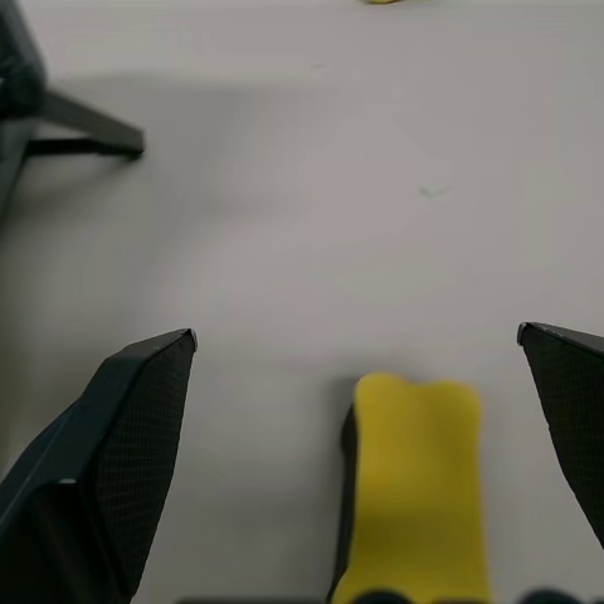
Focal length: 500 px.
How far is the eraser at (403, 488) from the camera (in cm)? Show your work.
True size ~ 3.5 cm
Opposite edges: (344, 488), (481, 488)
Apparent size = 481 - 344 = 137 px
Distance = focal length * true size / apparent size = 500 * 3.5 / 137 = 12.8 cm
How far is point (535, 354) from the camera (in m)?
0.097
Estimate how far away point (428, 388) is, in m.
0.131
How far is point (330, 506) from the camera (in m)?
0.132
